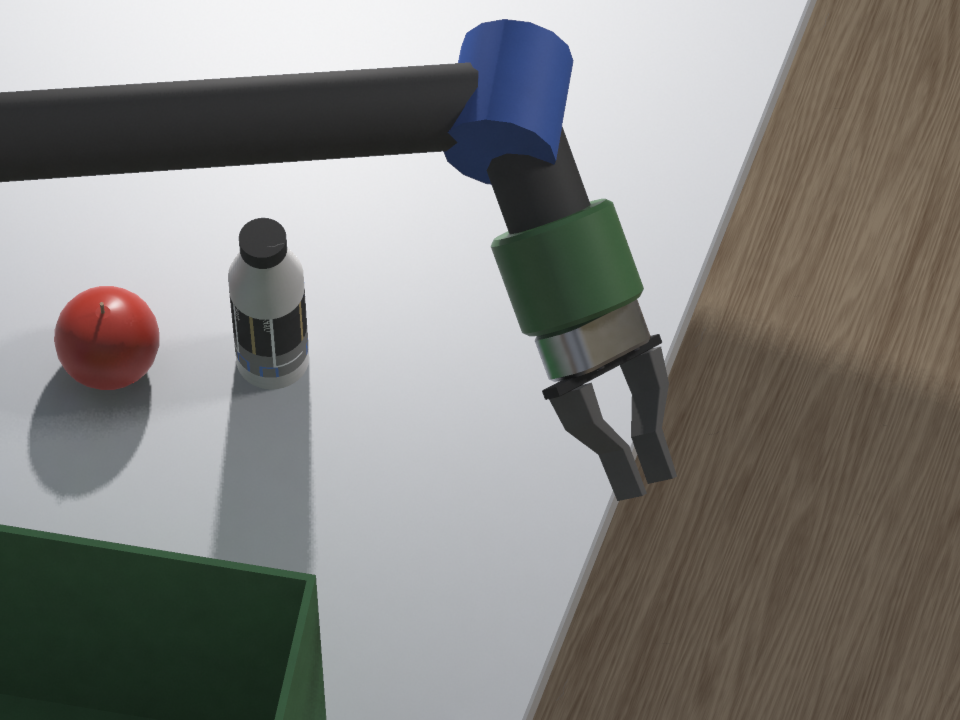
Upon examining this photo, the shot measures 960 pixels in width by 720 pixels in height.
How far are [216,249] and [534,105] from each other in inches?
18.41

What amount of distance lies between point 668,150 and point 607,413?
0.213 m

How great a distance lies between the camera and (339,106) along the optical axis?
206.0 cm

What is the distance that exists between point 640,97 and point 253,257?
0.366 m

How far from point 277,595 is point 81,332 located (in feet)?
1.074

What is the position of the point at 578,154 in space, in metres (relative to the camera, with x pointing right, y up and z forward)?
(0.067, 0.140, 2.529)

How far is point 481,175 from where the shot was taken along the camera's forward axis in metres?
2.111

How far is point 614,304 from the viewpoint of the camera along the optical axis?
208.8cm

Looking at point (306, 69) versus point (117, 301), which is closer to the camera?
point (117, 301)

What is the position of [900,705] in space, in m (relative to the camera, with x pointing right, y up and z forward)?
(0.345, -0.283, 3.048)

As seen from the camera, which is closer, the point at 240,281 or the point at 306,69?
the point at 240,281

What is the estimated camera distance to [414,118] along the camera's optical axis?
81.53 inches

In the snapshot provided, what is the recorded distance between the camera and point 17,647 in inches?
88.61

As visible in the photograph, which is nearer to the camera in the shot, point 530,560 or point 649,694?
point 530,560

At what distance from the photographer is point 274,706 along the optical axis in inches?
88.85

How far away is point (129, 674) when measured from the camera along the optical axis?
225.5 cm

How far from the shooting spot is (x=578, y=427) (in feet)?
6.894
